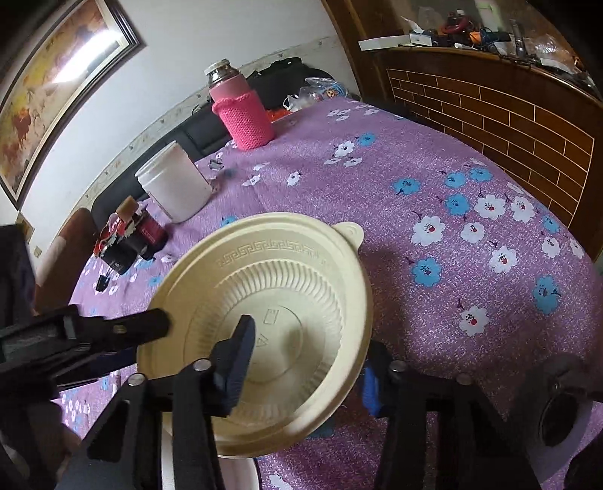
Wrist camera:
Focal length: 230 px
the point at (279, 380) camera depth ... 12.0 cm
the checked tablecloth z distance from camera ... no checked tablecloth in this image
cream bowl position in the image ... (286, 302)
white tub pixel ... (175, 187)
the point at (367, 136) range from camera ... 25.1 cm
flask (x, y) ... (241, 109)
